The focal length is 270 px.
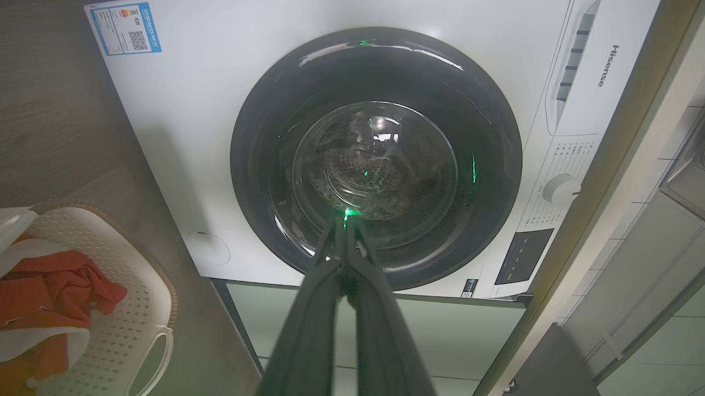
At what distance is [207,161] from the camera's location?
518mm

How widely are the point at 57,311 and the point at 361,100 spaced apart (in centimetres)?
49.3

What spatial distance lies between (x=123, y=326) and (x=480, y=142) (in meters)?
0.635

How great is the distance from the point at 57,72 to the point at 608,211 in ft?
2.941

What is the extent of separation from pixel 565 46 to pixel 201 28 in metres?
0.505

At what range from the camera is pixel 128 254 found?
15.77 inches

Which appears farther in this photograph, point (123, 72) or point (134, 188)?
point (134, 188)

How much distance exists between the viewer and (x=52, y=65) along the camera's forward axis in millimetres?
372

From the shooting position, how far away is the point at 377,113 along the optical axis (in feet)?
1.366

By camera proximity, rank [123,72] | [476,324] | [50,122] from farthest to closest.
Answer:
[476,324]
[123,72]
[50,122]

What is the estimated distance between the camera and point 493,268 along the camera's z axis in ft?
1.840

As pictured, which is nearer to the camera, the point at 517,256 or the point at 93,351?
the point at 93,351

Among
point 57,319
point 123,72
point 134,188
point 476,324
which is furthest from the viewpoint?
point 476,324

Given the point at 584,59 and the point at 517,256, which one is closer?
the point at 584,59

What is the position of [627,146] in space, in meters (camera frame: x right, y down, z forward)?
(0.412, -0.066, 0.384)

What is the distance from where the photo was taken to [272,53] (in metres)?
0.391

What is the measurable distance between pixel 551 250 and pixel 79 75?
2.975 feet

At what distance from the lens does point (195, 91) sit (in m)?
0.447

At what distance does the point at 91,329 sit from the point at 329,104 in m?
0.523

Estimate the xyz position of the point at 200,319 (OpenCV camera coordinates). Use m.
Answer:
(-0.414, 0.360, 0.736)

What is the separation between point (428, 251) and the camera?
0.525 m

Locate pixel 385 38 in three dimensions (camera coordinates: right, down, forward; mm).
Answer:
(43, -189, 332)

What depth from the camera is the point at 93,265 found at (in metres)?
0.390
